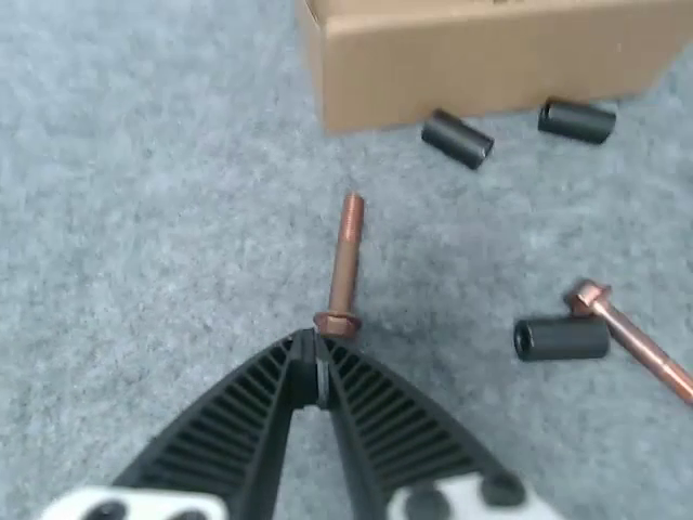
The estimated distance from the copper bolt at <344, 261> to the spot at <52, 349> is 0.130 meters.
From where the picture was taken, the copper bolt at <344, 261> is about 0.221 meters away.
Between the spot at <538, 298> and the spot at <543, 141>, the nearer to the camera turns out to be the spot at <538, 298>.
A string stretched from the spot at <597, 281> to the spot at <293, 276> would measure 0.143 meters.
A string stretched from the spot at <543, 141> to the spot at <90, 280> would measure 0.239 meters.
From where the picture was taken, the spot at <597, 281> is about 0.232 meters away.
The actual distance between the spot at <538, 298> and the spot at <288, 169> is close to 0.138 meters.
The spot at <288, 169> is at a depth of 0.253 meters.
